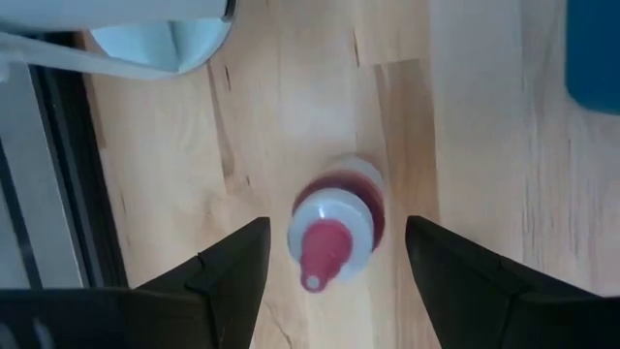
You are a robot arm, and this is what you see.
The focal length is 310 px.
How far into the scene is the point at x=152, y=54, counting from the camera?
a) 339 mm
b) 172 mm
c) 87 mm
b
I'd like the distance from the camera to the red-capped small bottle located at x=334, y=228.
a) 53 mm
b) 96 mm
b
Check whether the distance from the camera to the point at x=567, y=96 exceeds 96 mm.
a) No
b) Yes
b
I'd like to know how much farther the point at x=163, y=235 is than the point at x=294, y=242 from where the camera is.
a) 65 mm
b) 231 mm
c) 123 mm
c
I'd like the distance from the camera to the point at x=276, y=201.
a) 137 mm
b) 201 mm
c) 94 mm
b
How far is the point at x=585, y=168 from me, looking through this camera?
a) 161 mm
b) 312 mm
a
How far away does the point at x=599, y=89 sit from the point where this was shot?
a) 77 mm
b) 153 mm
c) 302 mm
b
